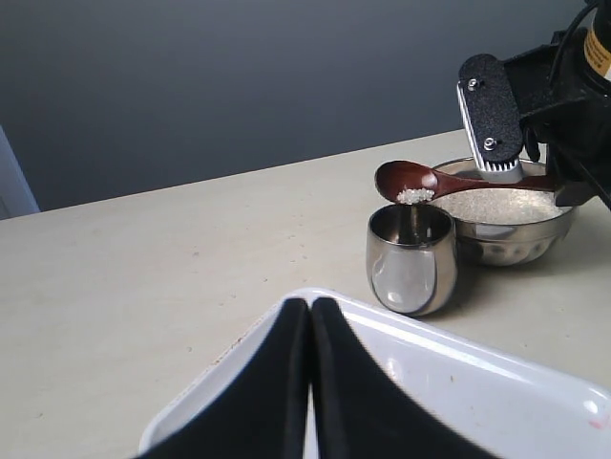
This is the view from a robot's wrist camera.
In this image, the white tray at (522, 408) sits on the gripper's right.
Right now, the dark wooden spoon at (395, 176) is 347 mm from the gripper tips.
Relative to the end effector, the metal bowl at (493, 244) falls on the right.
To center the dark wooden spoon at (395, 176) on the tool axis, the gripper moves 86 mm right and 57 mm down.
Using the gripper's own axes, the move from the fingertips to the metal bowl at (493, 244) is 164 mm right, 103 mm down and 276 mm forward.
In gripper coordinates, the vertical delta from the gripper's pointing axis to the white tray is 164 mm down.
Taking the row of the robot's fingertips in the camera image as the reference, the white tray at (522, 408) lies below it.
